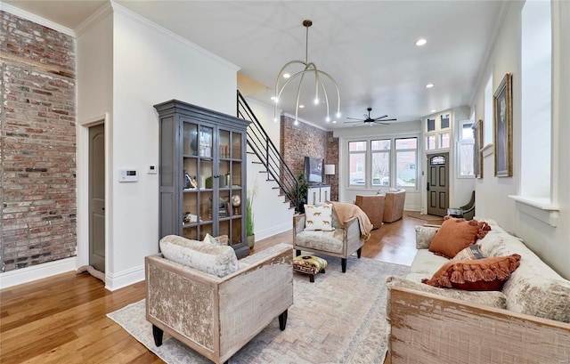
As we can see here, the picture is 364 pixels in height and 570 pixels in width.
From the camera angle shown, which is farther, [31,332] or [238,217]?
[238,217]

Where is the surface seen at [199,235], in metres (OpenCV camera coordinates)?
(-1.16, 0.72, 3.42)

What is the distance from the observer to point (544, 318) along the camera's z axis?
1.00 meters

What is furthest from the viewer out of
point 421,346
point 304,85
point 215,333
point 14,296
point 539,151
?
point 304,85

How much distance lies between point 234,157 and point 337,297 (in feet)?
8.05

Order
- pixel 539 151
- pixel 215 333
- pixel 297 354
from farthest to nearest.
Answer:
pixel 539 151 → pixel 297 354 → pixel 215 333

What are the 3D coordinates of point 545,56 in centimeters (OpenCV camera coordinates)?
(213, -103, 208)

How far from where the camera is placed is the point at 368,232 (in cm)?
376

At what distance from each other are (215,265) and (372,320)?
5.05ft

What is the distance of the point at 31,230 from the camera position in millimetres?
2992

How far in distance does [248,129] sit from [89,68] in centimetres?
352

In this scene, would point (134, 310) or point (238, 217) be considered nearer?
point (134, 310)

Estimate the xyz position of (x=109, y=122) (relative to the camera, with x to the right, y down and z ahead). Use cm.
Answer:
(-197, -67, 287)

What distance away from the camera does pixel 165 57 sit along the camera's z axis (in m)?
3.34

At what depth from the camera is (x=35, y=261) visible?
9.92ft

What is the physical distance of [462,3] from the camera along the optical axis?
2.81m

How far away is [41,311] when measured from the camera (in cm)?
233

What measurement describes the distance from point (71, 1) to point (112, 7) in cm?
41

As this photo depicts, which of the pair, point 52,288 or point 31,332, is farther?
point 52,288

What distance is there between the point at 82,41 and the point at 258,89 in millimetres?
3141

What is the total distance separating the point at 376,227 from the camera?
6.20 meters

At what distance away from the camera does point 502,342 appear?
3.43ft

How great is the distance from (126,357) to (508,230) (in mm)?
3559
